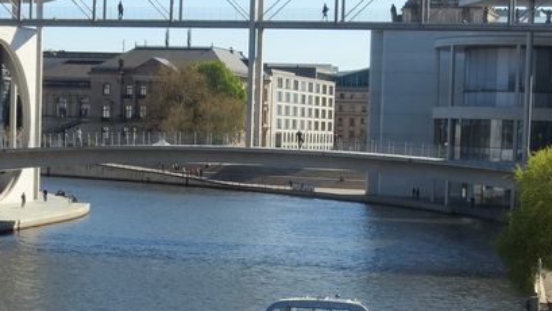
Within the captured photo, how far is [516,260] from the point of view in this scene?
4509cm

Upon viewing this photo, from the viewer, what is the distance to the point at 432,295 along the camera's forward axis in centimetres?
5022

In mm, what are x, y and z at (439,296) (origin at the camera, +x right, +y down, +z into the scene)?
(6189, 5339, 49875)

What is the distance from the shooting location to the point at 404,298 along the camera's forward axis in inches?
1934

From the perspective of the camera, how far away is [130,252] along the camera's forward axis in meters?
63.8

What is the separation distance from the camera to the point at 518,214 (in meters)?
45.3

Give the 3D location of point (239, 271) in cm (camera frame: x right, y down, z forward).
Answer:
(-156, 494, 5660)

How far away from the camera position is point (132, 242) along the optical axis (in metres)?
68.5

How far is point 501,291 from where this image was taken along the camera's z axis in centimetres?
5170

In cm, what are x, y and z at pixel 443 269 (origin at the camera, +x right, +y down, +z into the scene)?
(752, 512, 5916)

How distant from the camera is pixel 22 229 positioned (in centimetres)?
7493

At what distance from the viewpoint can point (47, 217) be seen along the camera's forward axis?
79.6m

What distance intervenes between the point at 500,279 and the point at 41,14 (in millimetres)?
32835
